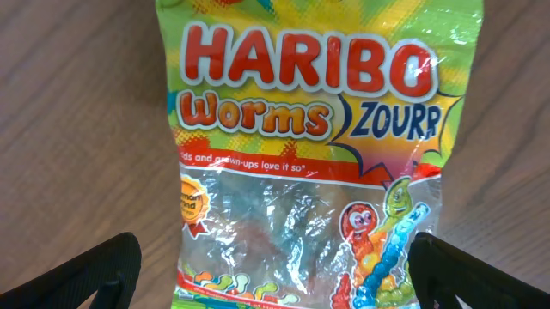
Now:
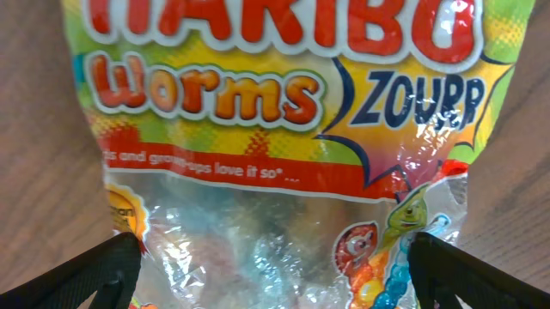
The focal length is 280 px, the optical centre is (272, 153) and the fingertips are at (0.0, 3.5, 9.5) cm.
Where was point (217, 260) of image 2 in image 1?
[257, 233]
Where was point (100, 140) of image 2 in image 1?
[181, 147]
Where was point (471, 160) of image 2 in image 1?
[441, 164]
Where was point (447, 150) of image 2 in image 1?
[419, 154]
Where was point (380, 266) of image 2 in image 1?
[378, 243]
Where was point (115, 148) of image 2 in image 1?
[192, 152]
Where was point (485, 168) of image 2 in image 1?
[456, 171]
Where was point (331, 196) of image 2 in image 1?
[338, 183]
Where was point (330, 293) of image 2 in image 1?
[338, 257]
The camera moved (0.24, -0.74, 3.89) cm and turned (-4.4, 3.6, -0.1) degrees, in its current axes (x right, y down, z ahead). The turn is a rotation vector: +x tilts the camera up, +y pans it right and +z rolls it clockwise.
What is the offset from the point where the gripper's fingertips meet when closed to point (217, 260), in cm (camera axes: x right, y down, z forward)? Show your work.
Match in image 1: (257, 233)
Lens distortion: small
Without the rotation = (257, 233) rotated by (4.4, -3.6, 0.1) degrees = (240, 211)
Disparity in y = 211 - 260 = -49 px
Pixels from centre = 211 - 153 = 58 px
Depth = (focal length * move down - pixels from centre * move ahead) / disparity = (280 * (-0.74) - 58 * 3.89) / (-49) = (-207.2 - 225.62) / (-49) = -432.82 / (-49) = 8.8 cm
Right of the camera = (x - centre x) * depth / focal length = (217 - 272) * 8.8 / 280 = -1.7 cm
Down from the camera = (y - centre y) * depth / focal length = (260 - 153) * 8.8 / 280 = 3.4 cm
Offset = (right, down, depth) - fingertips = (-1.7, 3.4, 8.8) - (0.0, 3.5, 9.5) = (-1.7, -0.1, -0.7) cm
If I closed now, would that point be between the fingertips? yes
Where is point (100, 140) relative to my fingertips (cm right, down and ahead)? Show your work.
Match in image 1: (181, 147)
Lens distortion: small
Without the rotation = (181, 147) rotated by (4.4, -3.6, 0.1) degrees = (161, 125)
Disparity in x = 161 - 100 = 61 px
Pixels from centre = 161 - 272 = -111 px
Depth = (focal length * move right - pixels from centre * move ahead) / disparity = (280 * 0.24 - (-111) * 3.89) / 61 = (67.2 - (-431.79)) / 61 = 498.99 / 61 = 8.2 cm
Right of the camera = (x - centre x) * depth / focal length = (100 - 272) * 8.2 / 280 = -5.0 cm
Down from the camera = (y - centre y) * depth / focal length = (140 - 153) * 8.2 / 280 = -0.4 cm
Offset = (right, down, depth) - fingertips = (-5.0, -0.4, 8.2) - (0.0, 3.5, 9.5) = (-5.0, -3.9, -1.3) cm
If I closed now, would that point be between the fingertips? no
